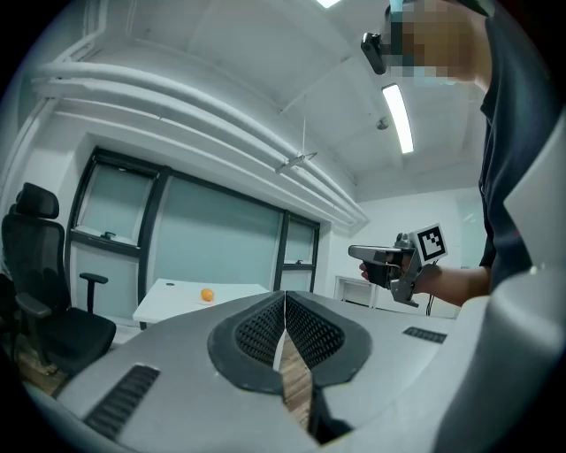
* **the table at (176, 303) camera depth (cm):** 55
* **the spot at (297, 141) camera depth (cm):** 194
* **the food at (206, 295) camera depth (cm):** 70
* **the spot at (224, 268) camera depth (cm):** 155
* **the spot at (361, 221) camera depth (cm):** 312
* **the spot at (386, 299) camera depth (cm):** 222
